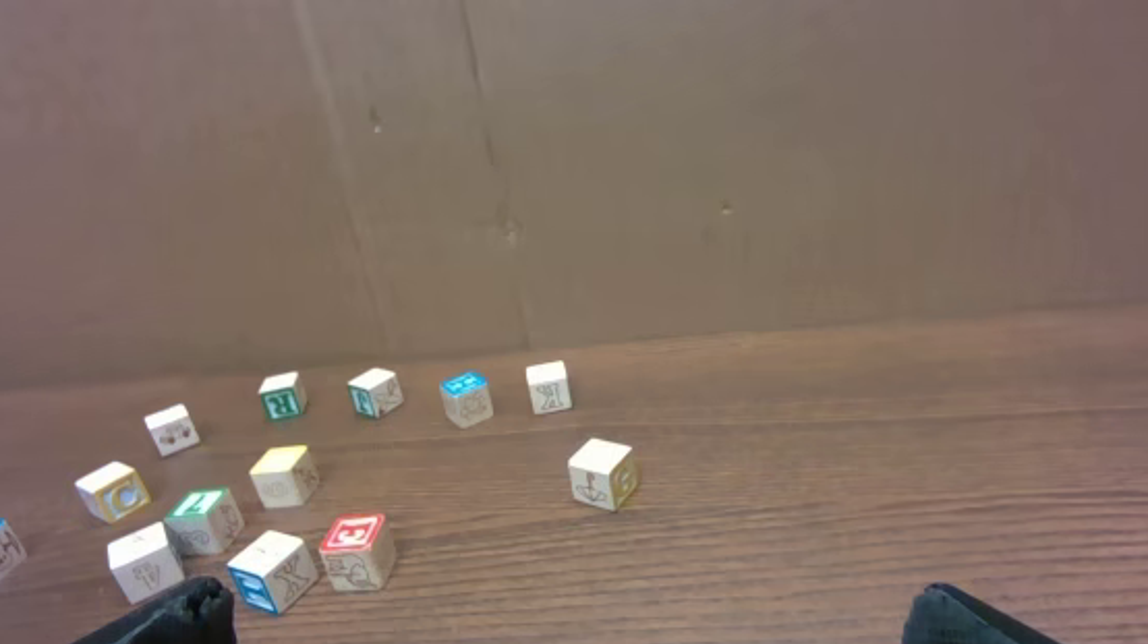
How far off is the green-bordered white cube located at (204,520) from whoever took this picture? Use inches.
16.4 in.
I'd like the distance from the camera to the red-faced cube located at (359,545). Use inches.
14.4 in.
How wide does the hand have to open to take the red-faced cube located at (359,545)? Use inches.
1.5 in.
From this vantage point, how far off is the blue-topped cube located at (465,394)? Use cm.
52.1 cm.
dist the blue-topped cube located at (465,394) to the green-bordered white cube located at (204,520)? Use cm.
19.4 cm.
